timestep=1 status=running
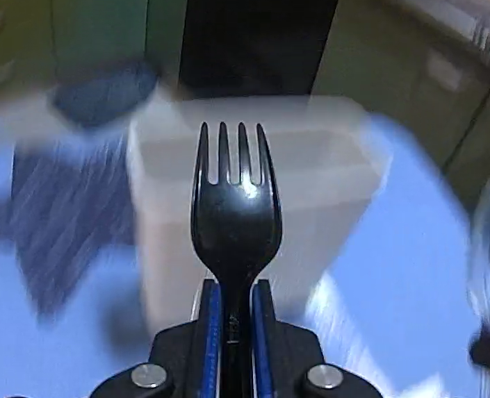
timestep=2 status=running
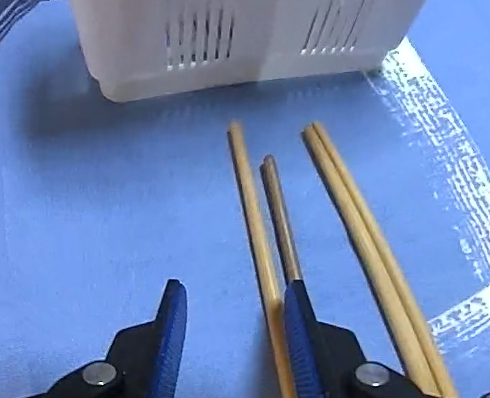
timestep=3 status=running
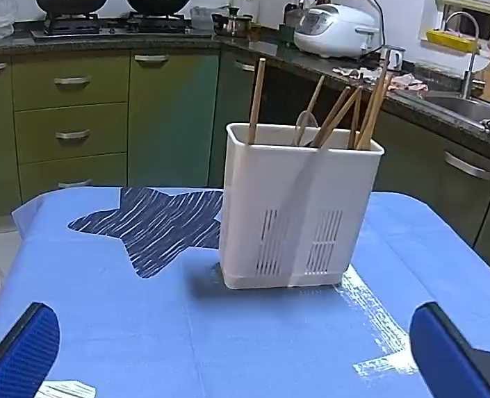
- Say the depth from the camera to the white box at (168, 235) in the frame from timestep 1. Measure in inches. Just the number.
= 9
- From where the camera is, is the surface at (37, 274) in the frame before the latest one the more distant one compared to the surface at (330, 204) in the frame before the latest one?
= no
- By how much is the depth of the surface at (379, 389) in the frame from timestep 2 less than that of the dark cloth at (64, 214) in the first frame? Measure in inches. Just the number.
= 12
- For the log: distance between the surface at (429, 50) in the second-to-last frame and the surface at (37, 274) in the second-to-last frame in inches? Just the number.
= 8
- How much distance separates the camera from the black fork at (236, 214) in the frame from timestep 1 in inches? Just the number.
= 5
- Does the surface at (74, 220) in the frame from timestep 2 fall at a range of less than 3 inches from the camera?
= no
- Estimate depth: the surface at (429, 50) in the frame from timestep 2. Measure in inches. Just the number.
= 8
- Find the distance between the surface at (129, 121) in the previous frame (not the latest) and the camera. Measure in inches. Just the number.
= 7
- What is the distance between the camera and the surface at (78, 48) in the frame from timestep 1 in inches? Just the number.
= 61
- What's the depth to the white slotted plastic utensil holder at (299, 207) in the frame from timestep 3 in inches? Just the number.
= 16
